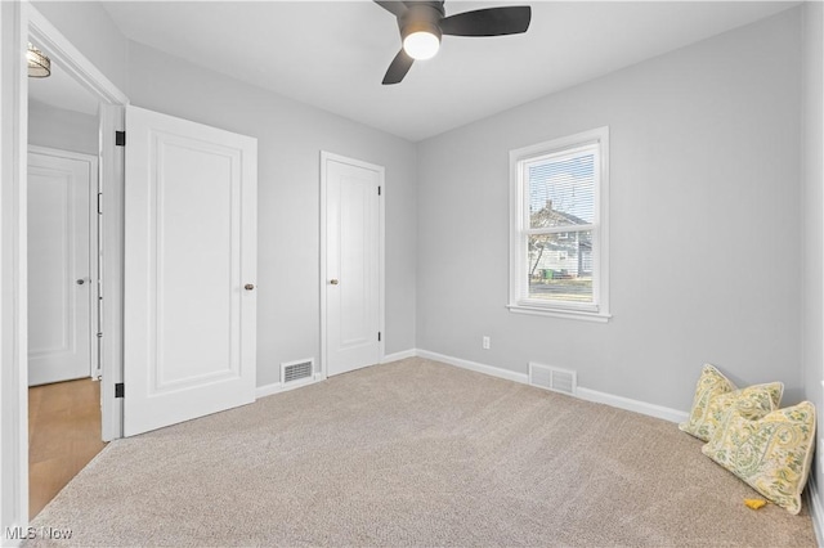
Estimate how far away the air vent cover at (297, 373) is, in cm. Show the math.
Opposite edges: (281, 375), (314, 368)
True size ≈ 31.3 cm
Size in pixels = sqrt((314 - 281)^2 + (375 - 368)^2) = 34 px
Focal length ≈ 370 px
Depth = focal length * true size / size in pixels = 370 * 31.3 / 34 = 340.6 cm
